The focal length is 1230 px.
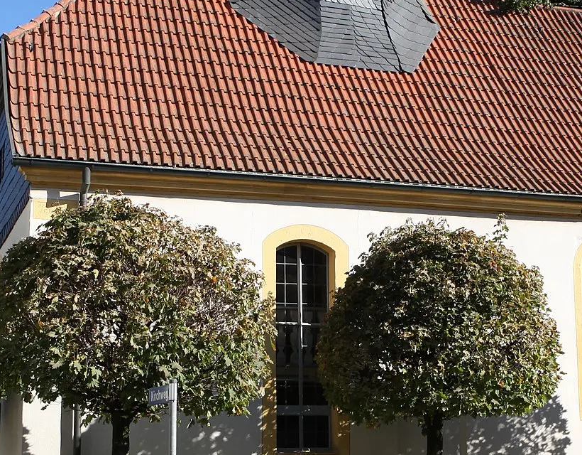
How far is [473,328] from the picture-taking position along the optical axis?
15.3 m

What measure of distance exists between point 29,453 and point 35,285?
2.94 m

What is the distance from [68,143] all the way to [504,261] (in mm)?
6105

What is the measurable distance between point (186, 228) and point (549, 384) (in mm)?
5165

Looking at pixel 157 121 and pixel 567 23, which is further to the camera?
pixel 567 23

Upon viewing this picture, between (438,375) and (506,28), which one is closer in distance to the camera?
(438,375)

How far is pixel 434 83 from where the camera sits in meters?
20.9

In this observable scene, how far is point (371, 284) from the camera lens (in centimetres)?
1587

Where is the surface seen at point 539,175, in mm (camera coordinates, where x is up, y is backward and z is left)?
(815, -19235, -3940)

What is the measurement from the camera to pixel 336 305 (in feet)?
53.7

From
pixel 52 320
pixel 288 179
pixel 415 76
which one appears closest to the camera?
pixel 52 320

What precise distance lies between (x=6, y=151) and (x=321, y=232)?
18.9 feet

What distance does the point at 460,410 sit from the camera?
1544 cm

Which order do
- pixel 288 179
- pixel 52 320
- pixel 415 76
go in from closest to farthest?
pixel 52 320, pixel 288 179, pixel 415 76

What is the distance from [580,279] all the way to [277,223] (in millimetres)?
5100

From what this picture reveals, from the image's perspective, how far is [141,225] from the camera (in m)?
14.6

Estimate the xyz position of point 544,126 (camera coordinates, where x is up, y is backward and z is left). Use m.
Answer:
(1.73, -20.78, -4.35)

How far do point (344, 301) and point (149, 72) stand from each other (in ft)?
17.0

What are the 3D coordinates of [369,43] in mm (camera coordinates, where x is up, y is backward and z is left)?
(3139, -20772, -1337)

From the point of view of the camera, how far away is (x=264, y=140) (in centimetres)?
1819

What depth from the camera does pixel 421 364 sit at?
15224 millimetres

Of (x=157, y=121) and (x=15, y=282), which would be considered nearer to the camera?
(x=15, y=282)

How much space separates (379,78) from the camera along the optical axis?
20.4 metres
